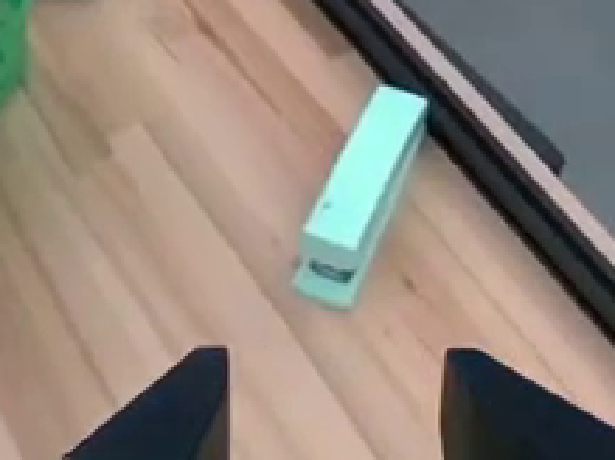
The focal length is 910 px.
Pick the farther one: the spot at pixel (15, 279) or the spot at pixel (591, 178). It's the spot at pixel (591, 178).
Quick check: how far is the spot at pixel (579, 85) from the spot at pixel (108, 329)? roughly 127.6cm
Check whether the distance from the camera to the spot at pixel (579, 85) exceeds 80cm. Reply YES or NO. YES.
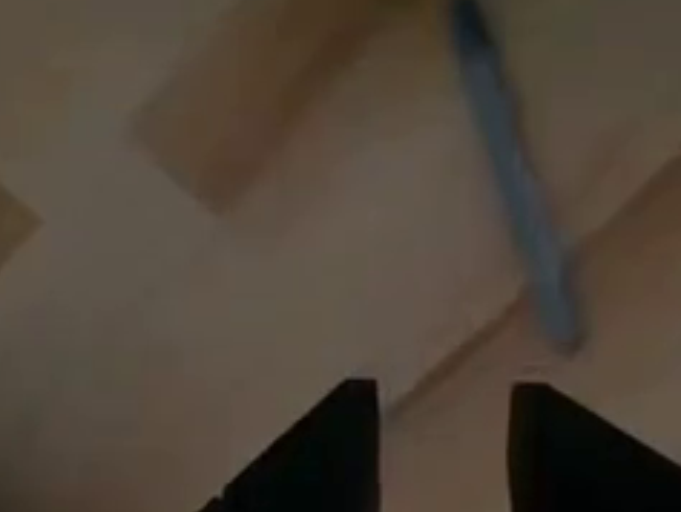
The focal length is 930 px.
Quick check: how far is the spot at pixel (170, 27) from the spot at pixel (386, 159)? roughly 5.5cm
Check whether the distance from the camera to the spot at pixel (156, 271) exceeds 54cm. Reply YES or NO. NO.
